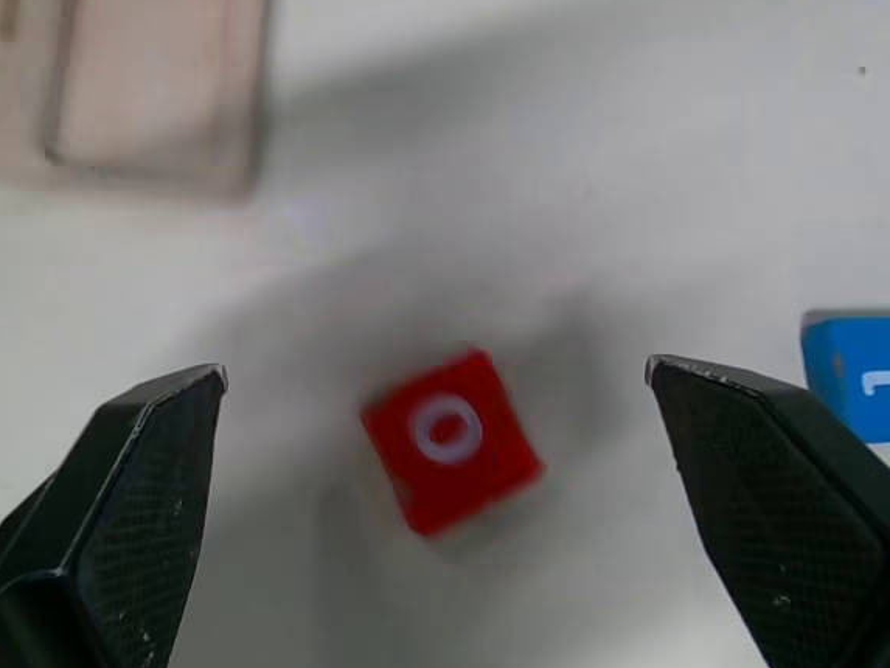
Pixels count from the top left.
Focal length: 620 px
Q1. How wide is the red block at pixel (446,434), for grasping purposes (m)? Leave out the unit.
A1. 0.031

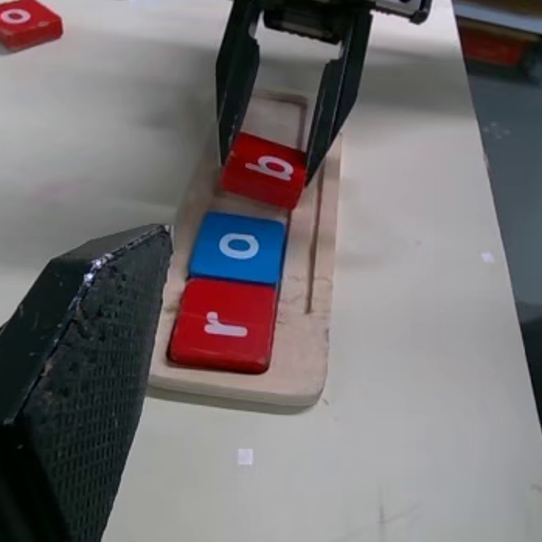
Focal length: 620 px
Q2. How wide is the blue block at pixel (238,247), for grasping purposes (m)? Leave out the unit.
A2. 0.034

